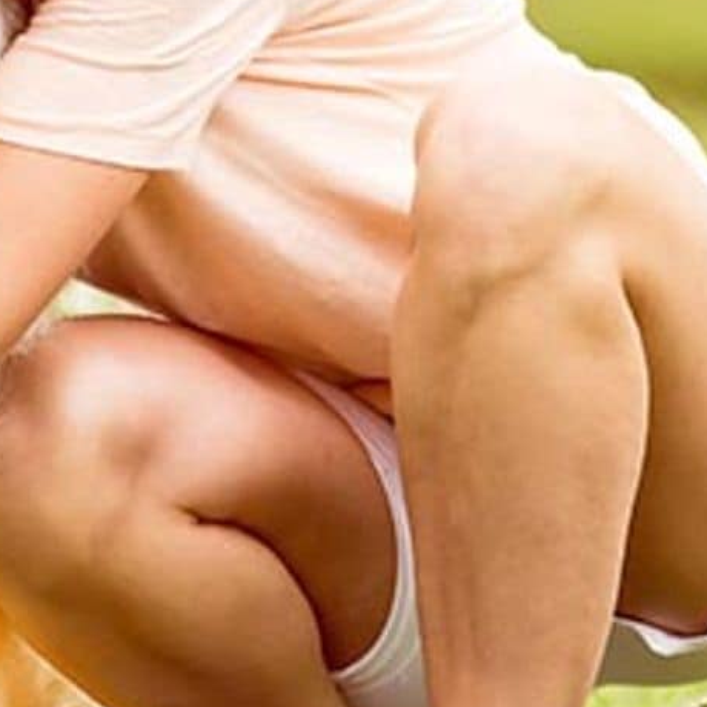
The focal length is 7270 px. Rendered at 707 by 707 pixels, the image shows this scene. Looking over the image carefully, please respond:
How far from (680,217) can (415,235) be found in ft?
0.81

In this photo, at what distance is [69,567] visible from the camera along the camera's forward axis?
264 inches

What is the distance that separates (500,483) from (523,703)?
0.21 m

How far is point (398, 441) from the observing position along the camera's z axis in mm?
6751

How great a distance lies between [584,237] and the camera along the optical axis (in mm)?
6413

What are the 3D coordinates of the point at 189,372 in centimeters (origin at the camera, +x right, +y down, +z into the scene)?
(-15, 2, 687)

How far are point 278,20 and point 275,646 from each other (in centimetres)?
60

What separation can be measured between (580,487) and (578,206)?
265 millimetres

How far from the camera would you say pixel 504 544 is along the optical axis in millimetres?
6528

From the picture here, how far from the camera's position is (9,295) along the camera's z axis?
6.56 meters

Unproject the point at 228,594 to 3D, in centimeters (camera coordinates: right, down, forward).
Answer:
(-12, 23, 682)

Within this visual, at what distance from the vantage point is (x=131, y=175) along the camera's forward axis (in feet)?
21.6

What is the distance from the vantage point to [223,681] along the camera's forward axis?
22.7 feet

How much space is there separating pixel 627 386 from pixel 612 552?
6.7 inches

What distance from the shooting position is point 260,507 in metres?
6.89

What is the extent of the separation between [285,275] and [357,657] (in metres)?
0.47

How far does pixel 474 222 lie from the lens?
21.0 feet

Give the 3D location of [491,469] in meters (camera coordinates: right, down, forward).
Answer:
(0.12, 0.10, 6.50)
